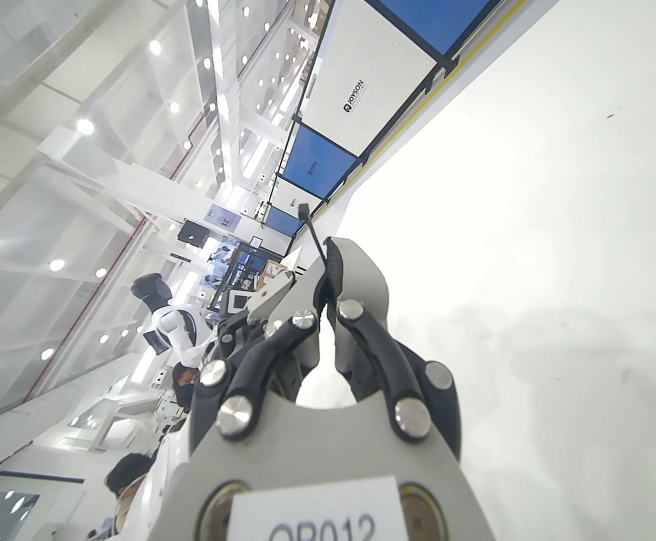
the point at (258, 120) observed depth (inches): 248.4
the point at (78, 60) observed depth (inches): 146.4
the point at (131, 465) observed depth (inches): 60.4
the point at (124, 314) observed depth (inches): 238.4
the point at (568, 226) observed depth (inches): 6.4
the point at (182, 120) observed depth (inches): 219.0
